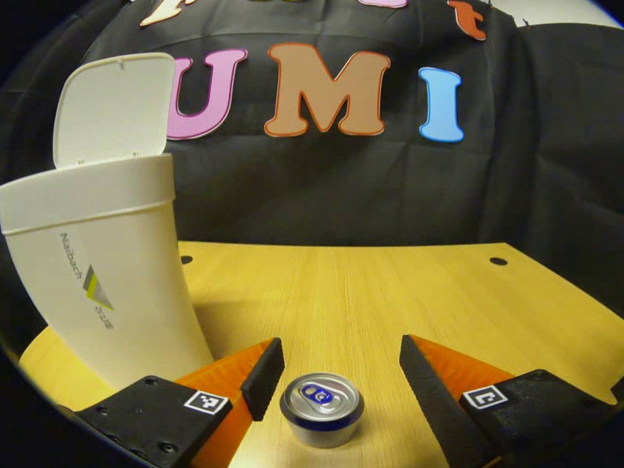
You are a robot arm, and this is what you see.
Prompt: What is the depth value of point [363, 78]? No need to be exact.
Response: ~0.53 m.

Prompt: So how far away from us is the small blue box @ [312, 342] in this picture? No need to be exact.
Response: This photo doesn't show any small blue box.

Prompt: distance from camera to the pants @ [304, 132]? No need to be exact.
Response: No pants in view, so I can't say.

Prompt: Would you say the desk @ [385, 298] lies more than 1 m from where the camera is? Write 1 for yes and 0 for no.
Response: 0

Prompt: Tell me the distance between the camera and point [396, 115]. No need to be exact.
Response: ~0.57 m.

